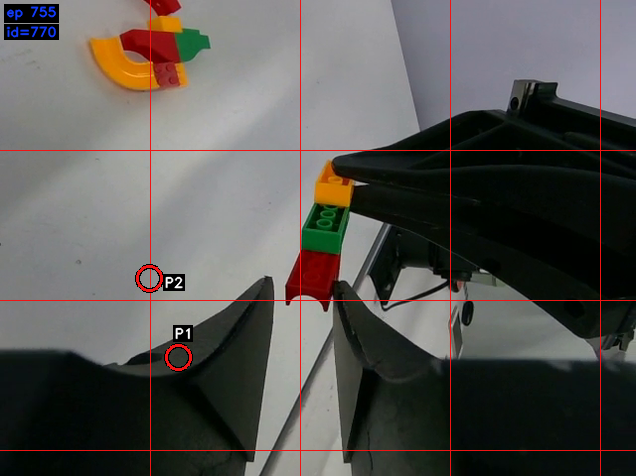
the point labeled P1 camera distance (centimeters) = 7.5
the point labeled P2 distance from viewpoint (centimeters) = 27.4
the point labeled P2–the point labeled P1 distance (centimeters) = 21.9
